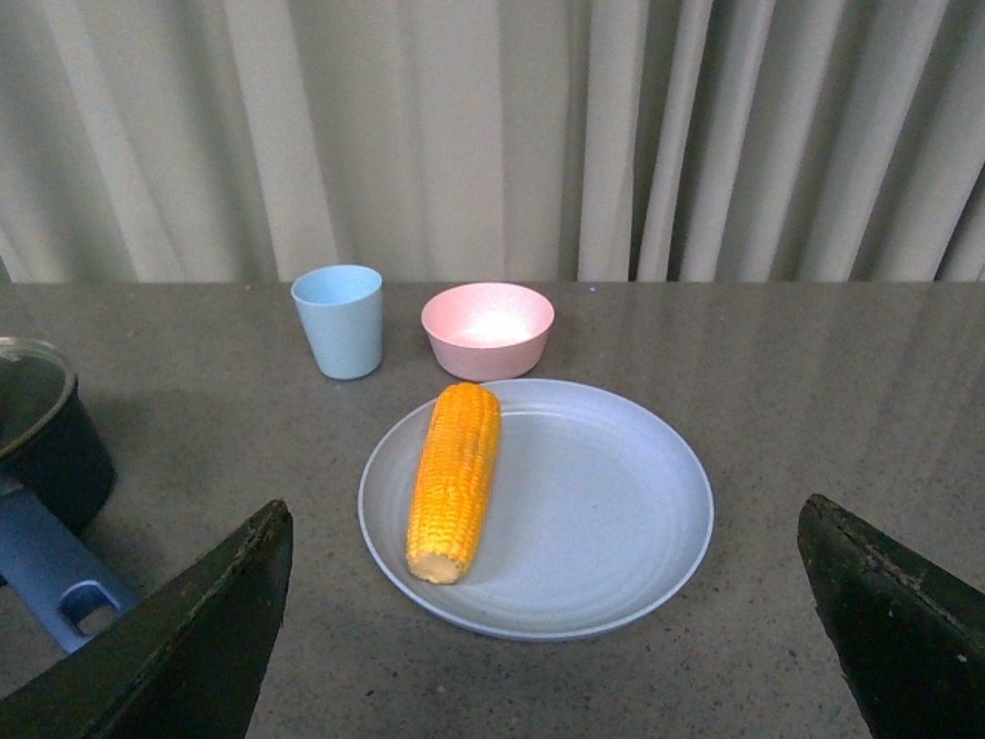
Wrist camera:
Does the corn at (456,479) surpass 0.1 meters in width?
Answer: No
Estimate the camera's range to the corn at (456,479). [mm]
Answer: 376 millimeters
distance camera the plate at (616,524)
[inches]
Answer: 15.6 inches
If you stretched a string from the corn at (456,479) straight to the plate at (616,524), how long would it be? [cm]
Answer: 10.9 centimeters
